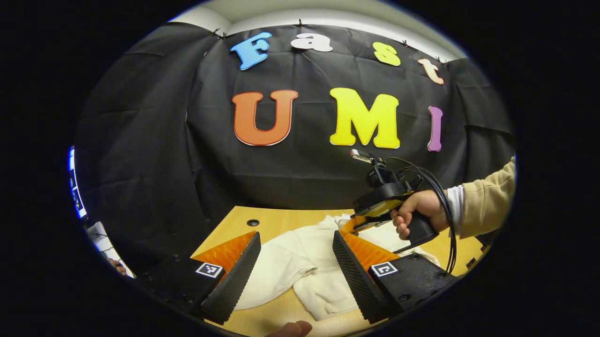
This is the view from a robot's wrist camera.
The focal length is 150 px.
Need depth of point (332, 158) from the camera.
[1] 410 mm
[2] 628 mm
2
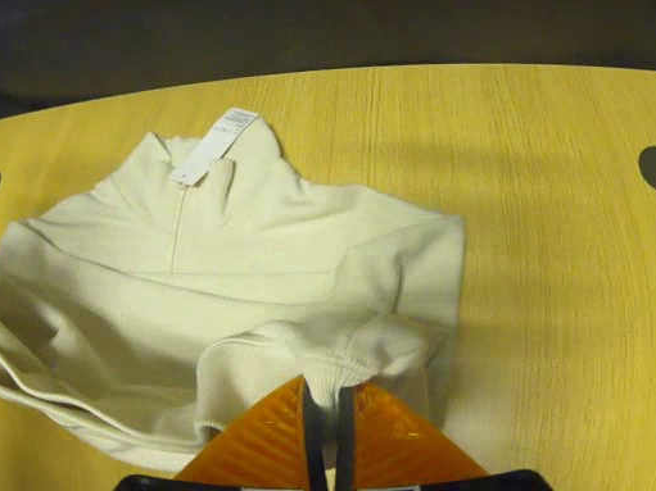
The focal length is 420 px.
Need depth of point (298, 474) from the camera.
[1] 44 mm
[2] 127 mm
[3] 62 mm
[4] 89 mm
4
